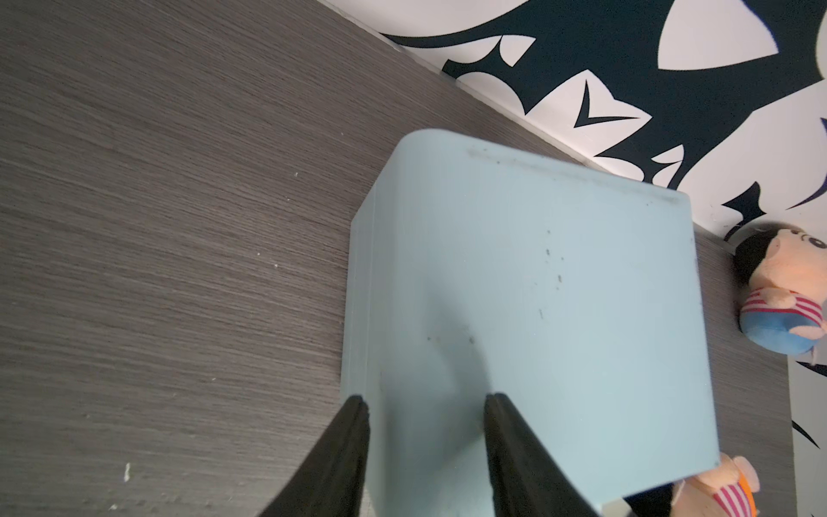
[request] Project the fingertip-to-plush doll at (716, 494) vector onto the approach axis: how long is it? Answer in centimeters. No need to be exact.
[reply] 9
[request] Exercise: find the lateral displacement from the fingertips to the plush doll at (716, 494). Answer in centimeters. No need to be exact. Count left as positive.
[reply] -29
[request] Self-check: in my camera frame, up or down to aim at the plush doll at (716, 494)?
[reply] down
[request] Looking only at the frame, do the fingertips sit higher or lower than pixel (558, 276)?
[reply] lower
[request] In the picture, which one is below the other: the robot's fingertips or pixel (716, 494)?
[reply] pixel (716, 494)
